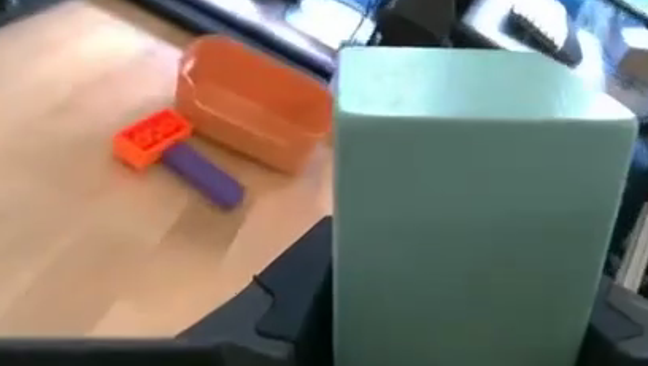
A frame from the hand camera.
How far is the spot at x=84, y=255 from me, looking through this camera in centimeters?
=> Approximately 37.8 cm.
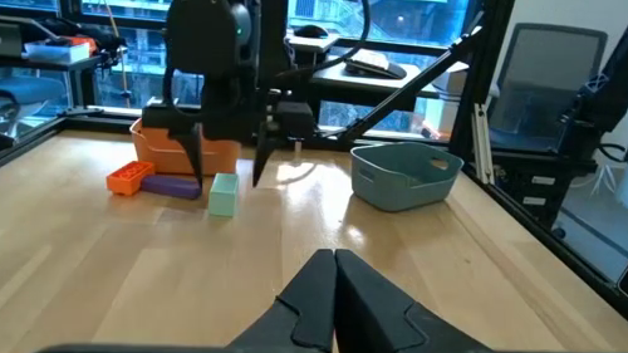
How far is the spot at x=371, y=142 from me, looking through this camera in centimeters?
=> Approximately 78.6 cm.
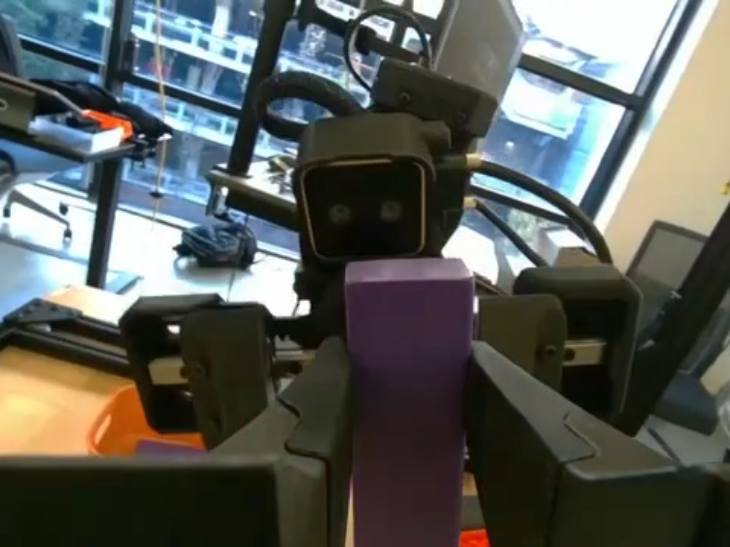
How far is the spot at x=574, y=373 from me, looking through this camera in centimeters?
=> Approximately 19.9 cm.
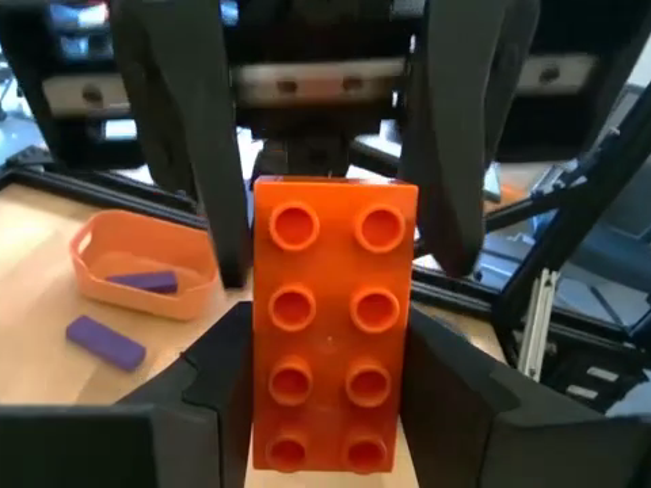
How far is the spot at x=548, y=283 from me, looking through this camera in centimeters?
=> Approximately 61.8 cm.
